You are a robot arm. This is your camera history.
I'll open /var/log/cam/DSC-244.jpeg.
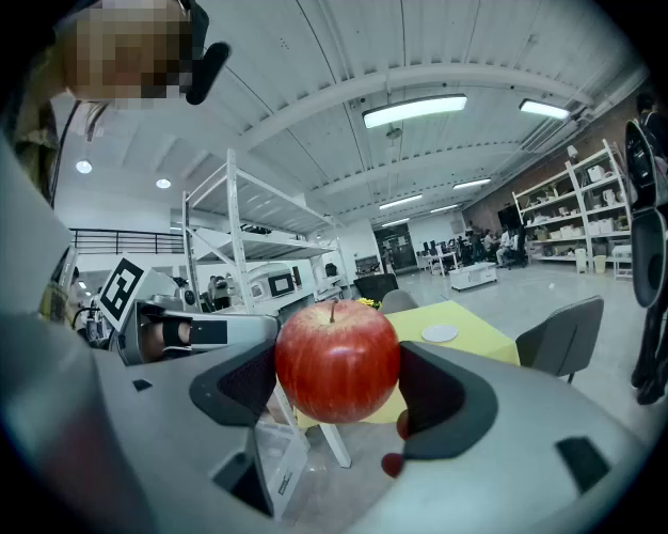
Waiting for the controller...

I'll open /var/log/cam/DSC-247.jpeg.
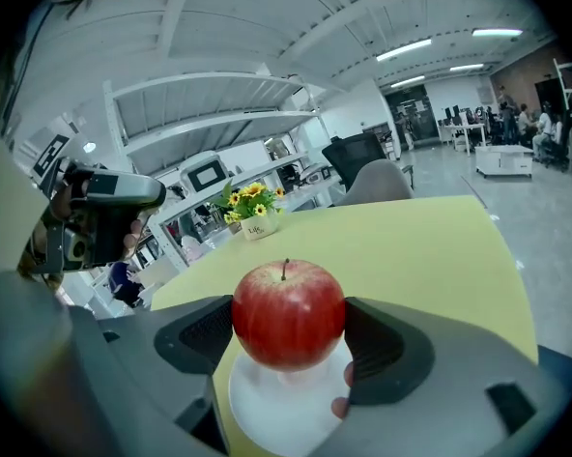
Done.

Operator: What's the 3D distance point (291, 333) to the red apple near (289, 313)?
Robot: Roughly 1.0 centimeters.
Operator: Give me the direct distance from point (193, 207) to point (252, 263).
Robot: Looks like 71.2 centimeters.
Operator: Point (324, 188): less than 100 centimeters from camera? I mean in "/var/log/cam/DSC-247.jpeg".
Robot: No
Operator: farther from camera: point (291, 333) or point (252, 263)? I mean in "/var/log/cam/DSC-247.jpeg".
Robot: Point (252, 263) is deeper.
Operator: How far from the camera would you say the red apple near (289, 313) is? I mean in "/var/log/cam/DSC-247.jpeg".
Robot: The depth is 6.3 centimeters.
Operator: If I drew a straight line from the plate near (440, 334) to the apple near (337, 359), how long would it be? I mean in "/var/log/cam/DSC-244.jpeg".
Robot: approx 71.5 centimeters
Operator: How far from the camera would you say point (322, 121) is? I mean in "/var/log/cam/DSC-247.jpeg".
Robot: Maybe 156.7 centimeters.
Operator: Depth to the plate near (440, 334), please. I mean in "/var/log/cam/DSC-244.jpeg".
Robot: Its depth is about 57.2 centimeters.
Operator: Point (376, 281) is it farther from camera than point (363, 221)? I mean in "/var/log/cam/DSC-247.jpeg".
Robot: No
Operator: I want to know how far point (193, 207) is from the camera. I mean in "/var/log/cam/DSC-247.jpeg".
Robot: It's 81.5 centimeters away.
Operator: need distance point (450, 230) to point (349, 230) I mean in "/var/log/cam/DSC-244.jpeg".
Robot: About 361.6 centimeters apart.
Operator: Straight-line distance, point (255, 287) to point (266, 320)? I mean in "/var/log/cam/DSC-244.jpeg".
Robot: Looks like 109.9 centimeters.
